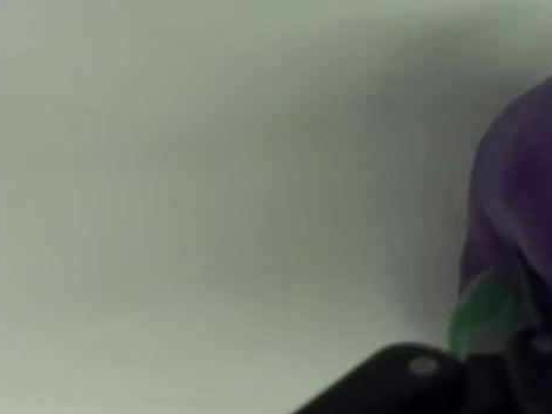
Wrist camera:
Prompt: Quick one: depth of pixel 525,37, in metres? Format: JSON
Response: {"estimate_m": 0.201}

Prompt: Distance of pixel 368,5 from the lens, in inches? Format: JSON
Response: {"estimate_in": 8.0}

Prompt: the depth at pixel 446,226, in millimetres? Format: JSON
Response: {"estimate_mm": 209}

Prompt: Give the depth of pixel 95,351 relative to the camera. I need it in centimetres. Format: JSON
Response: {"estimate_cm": 21.8}

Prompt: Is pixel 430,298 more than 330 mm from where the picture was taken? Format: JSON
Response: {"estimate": false}

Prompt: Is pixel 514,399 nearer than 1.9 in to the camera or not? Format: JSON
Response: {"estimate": false}

